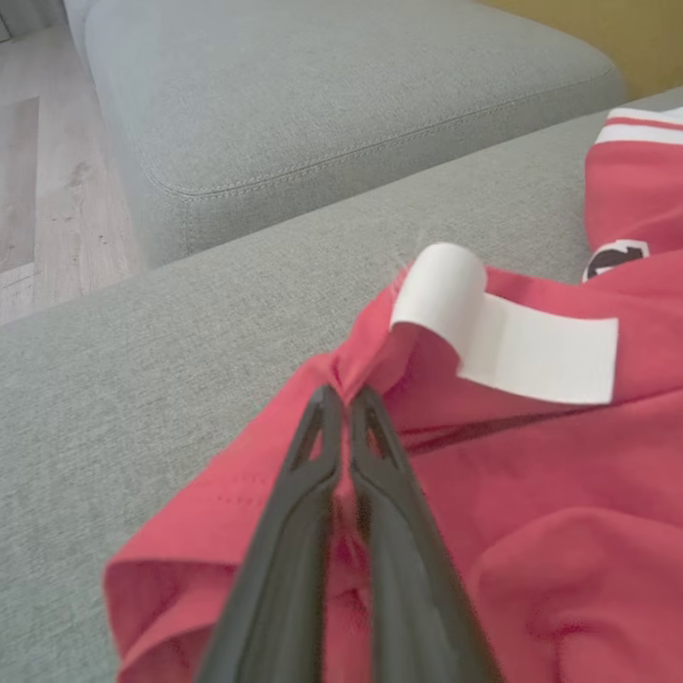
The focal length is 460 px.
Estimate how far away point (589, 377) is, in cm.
10.9
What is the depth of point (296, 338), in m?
0.195
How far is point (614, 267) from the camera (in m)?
0.139
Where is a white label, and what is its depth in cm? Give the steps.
Position in the image: (514, 342)
Endpoints: (403, 285), (614, 383)
Size in pixels = √((614 − 403)² + (383 − 285)²) = 233 px
True size ≈ 5.5 cm
Distance from the camera = focal length × true size / size in pixels = 460 × 5.5 / 233 = 10.9 cm
